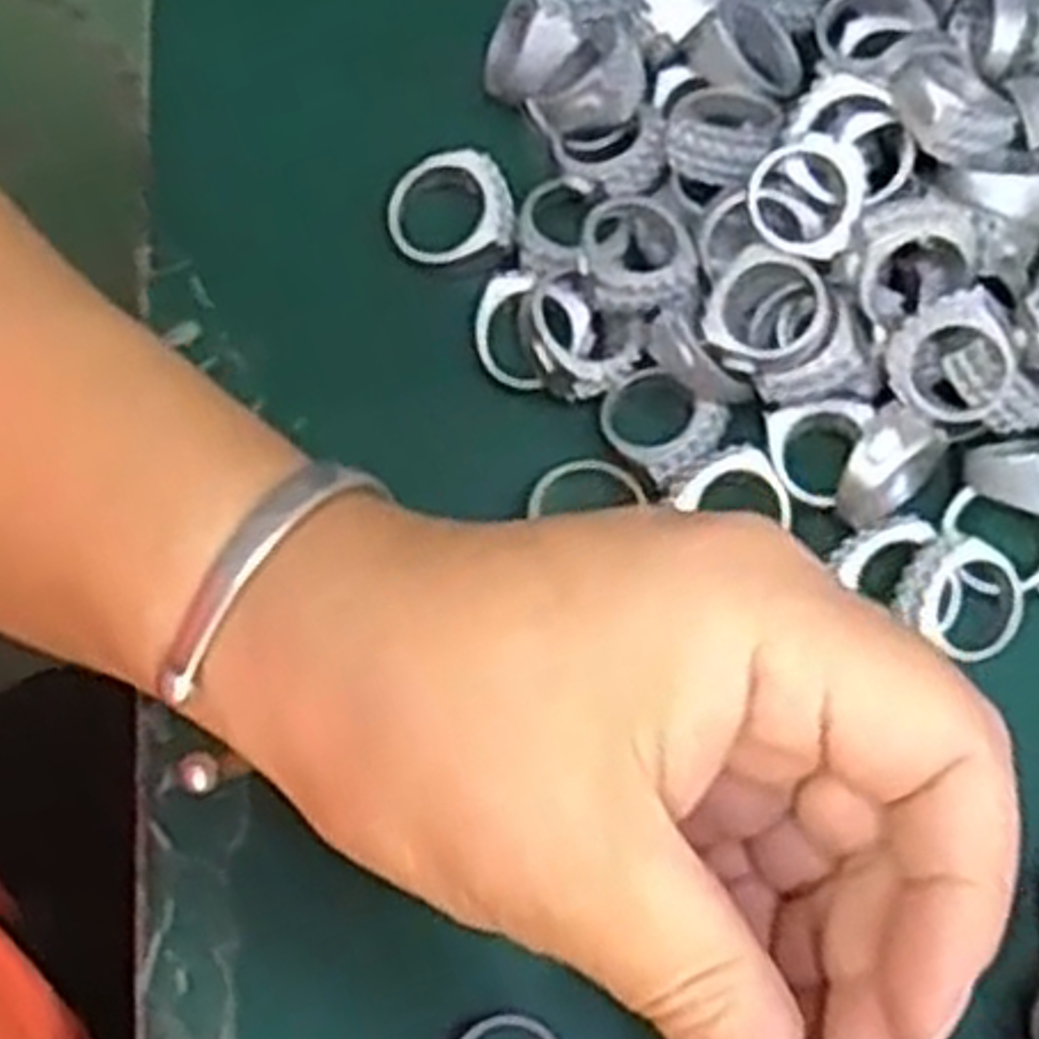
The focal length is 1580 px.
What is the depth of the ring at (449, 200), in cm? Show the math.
Endpoints: (384, 208), (515, 208)
True span ≈ 2.7 cm
Apparent span = 515 - 384 = 131 px
Distance = focal length × true span / apparent span = 1580 × 2.7 / 131 = 32.6 cm
